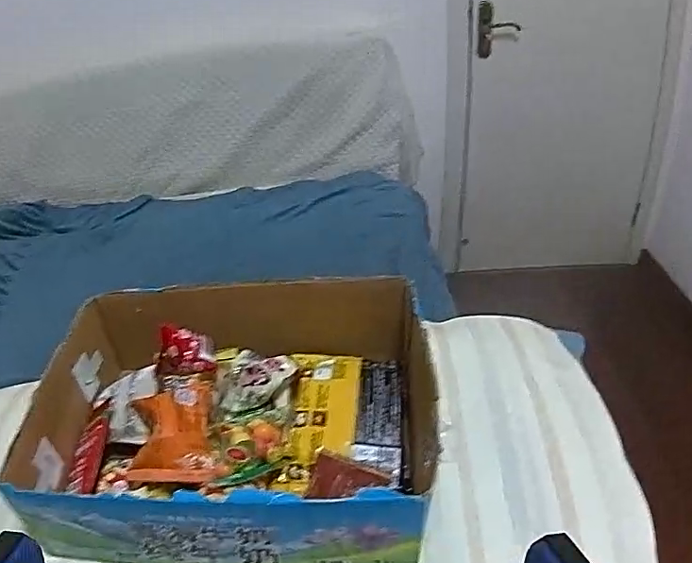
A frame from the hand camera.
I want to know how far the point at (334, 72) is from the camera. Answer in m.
1.72m
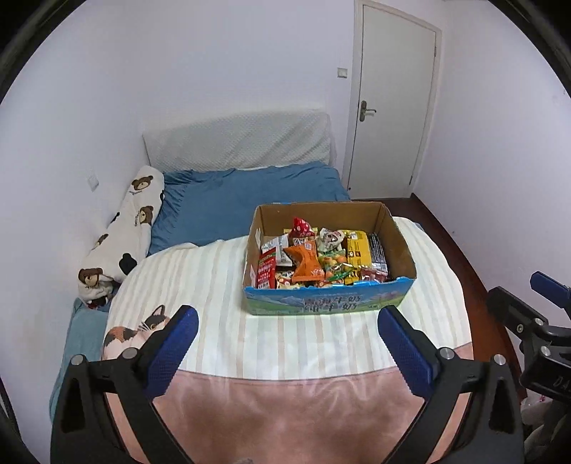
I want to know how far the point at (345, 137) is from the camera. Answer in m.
1.76m
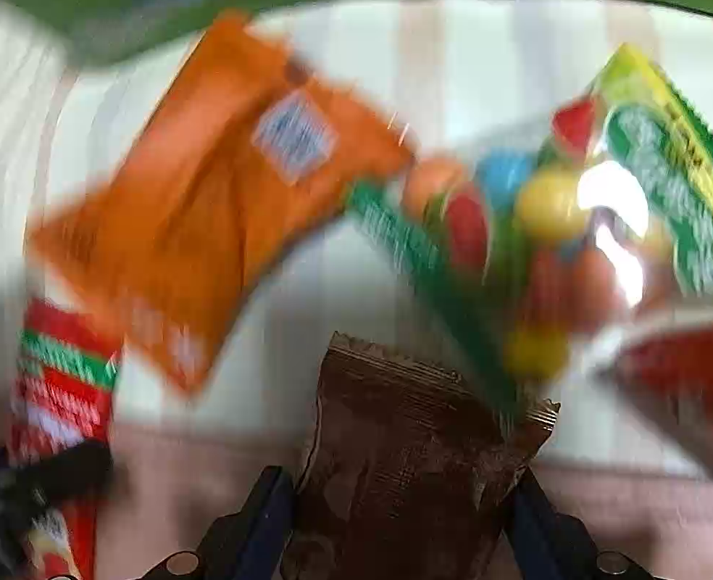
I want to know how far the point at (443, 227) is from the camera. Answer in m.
0.10m
